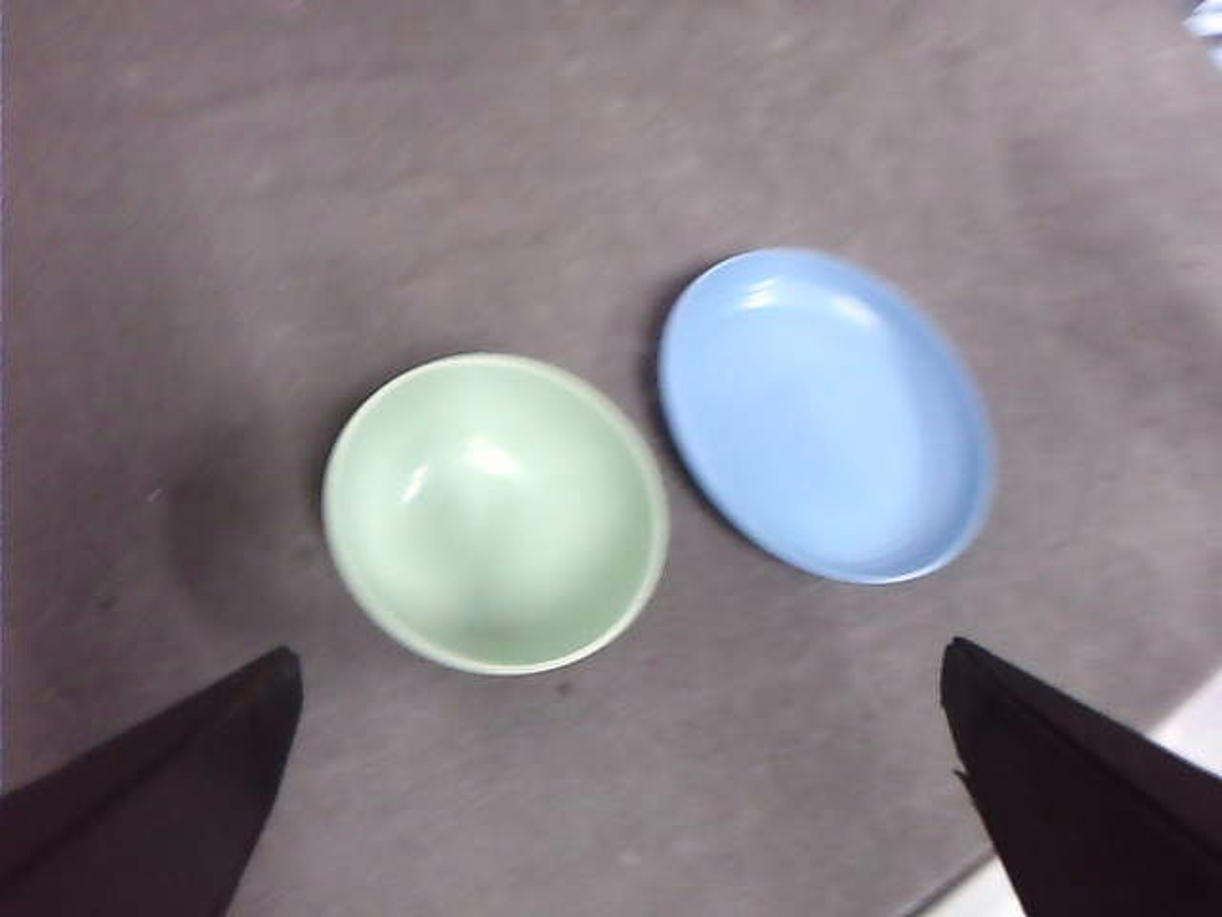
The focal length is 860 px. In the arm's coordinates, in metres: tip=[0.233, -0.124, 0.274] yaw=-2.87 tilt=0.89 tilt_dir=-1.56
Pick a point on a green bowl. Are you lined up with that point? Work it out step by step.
Green bowl: pixel (499, 524)
Spot straight below the gripper: (432, 834)
Error right in the image: about 0.015 m
Error up in the image: about 0.128 m
Image right, in the arm's axes = (cos(yaw), sin(yaw)) = (cos(-2.87), sin(-2.87)) = (-0.963, -0.268)
Image up, in the arm's axes = (-sin(yaw), cos(yaw)) = (0.268, -0.963)
Move = error right * image right + error up * image up = 0.015 * (-0.963, -0.268) + 0.128 * (0.268, -0.963) = (0.020, -0.127) m
Target = tip + move = (0.233, -0.124) + (0.020, -0.127) = (0.253, -0.251) m
Distance to move = sqrt(0.020^2 + (-0.127)^2) = 0.129 m
Lined up (within 0.02 m)? 0.129 >= 0.02, so no
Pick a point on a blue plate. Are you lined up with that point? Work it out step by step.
Blue plate: pixel (829, 419)
Spot straight below the gripper: (432, 834)
Error right in the image: about 0.198 m
Error up in the image: about 0.219 m
Image right, in the arm's axes = (cos(yaw), sin(yaw)) = (cos(-2.87), sin(-2.87)) = (-0.963, -0.268)
Image up, in the arm's axes = (-sin(yaw), cos(yaw)) = (0.268, -0.963)
Move = error right * image right + error up * image up = 0.198 * (-0.963, -0.268) + 0.219 * (0.268, -0.963) = (-0.132, -0.264) m
Target = tip + move = (0.233, -0.124) + (-0.132, -0.264) = (0.101, -0.388) m
Distance to move = sqrt((-0.132)^2 + (-0.264)^2) = 0.295 m
Lined up (within 0.02 m)? 0.295 >= 0.02, so no
